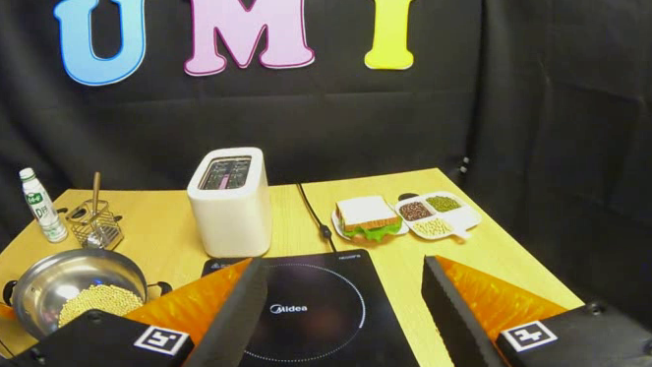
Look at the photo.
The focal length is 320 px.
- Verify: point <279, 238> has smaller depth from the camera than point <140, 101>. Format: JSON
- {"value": true}
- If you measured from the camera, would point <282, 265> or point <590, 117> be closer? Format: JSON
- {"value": "point <282, 265>"}
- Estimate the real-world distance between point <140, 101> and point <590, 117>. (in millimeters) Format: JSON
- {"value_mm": 1327}
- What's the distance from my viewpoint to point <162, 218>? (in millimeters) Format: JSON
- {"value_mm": 701}
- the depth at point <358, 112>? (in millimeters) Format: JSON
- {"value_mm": 959}
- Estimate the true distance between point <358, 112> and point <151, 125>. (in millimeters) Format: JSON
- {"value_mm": 646}
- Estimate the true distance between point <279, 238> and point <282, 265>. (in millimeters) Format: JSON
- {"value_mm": 155}
